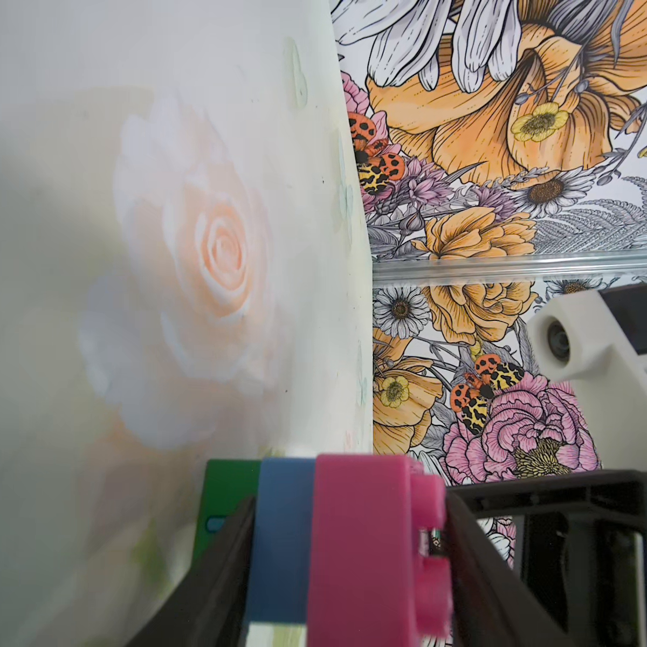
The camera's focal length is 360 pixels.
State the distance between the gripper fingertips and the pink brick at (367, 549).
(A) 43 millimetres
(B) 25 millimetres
B
